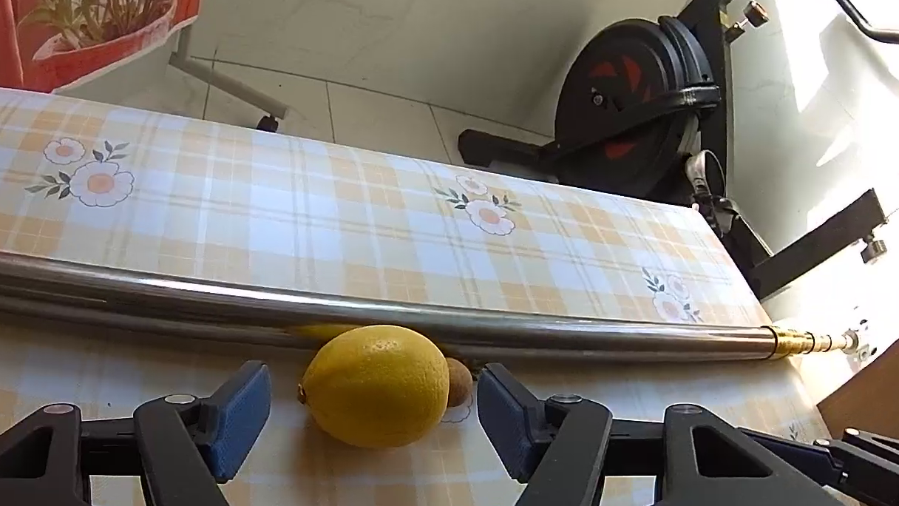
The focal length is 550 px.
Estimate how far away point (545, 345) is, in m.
0.297
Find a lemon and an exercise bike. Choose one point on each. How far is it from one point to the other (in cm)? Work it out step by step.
Lemon: at (375, 385), depth: about 21.4 cm
Exercise bike: at (642, 117), depth: about 105.8 cm
Gap in the image plane: about 65.9 cm
Depth gap = 105.8 - 21.4 = 84.4 cm
Distance = sqrt(gap in the image plane^2 + depth gap^2) = sqrt(65.9^2 + 84.4^2) = 107.1 cm
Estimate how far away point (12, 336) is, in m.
0.212
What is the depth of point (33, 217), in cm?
26.0
